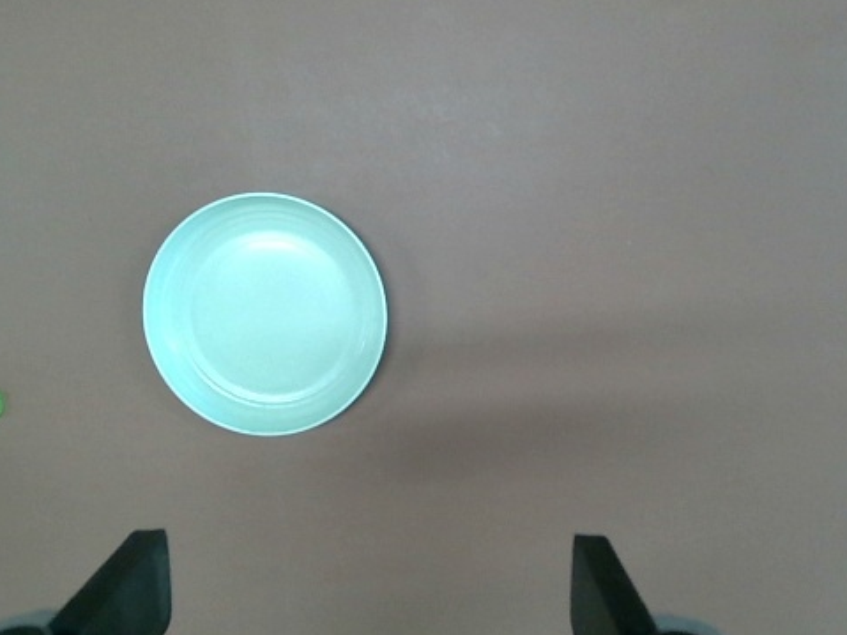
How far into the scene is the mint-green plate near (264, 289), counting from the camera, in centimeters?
56.9
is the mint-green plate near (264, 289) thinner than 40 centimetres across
yes
